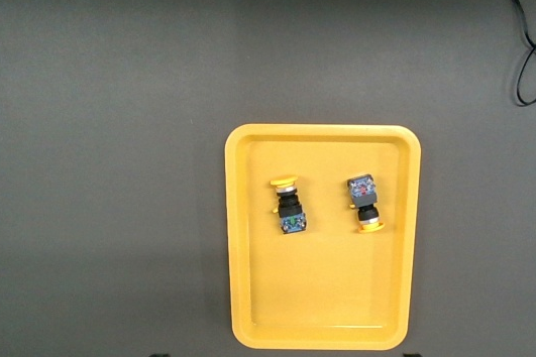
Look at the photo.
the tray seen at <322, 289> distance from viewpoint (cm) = 60
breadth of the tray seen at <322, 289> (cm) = 27
